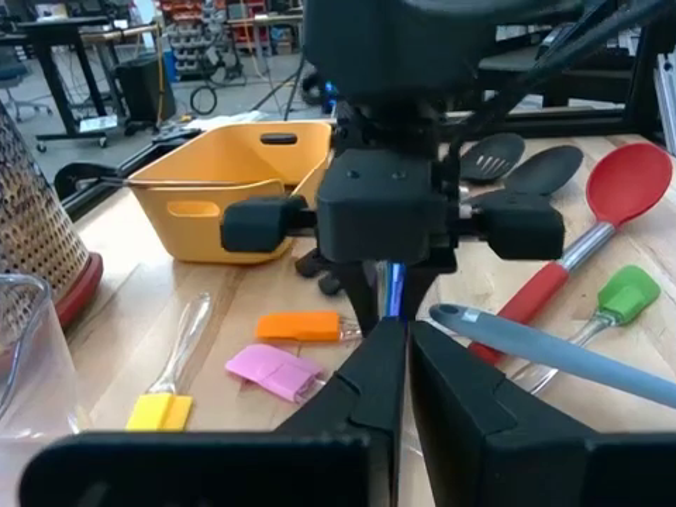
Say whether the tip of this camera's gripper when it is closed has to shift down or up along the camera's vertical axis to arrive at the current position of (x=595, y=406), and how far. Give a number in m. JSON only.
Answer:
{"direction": "down", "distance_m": 0.063}

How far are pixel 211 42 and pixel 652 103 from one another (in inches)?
181.91

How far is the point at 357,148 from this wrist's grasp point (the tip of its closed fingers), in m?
0.122

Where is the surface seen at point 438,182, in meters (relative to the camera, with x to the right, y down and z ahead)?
(0.046, -0.033, 0.207)

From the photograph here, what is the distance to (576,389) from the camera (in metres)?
0.250

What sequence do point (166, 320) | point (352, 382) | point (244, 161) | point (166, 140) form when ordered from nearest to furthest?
point (352, 382) < point (166, 320) < point (244, 161) < point (166, 140)

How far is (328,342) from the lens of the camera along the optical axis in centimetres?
31.3

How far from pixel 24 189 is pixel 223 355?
18.4 centimetres

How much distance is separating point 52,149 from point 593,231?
441.6cm

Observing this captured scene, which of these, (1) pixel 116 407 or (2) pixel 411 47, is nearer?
(2) pixel 411 47

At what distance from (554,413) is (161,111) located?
4932mm

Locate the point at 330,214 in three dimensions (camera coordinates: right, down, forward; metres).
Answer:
(-0.003, -0.015, 0.175)

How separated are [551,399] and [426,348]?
19.9 cm

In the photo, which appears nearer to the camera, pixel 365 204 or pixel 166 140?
pixel 365 204

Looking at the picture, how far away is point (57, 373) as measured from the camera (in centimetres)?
22.1

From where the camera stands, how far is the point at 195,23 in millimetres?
4403

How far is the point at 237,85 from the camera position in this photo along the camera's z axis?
473.9cm

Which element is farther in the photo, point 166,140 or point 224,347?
point 166,140

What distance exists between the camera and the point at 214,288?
392 millimetres

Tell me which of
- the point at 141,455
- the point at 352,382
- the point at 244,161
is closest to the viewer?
the point at 141,455

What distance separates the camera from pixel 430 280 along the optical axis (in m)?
0.245

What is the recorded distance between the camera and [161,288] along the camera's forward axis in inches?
15.75

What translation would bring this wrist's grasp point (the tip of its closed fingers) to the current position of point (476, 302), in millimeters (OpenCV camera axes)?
(89, 17, 231)

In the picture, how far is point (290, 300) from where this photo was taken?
0.367 meters

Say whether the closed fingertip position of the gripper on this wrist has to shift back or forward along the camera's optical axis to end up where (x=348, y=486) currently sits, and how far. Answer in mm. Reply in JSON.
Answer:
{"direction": "back", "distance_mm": 73}

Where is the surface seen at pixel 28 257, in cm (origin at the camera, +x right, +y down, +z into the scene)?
(-21.7, 0.3, 33.1)

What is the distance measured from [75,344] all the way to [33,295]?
0.148 m
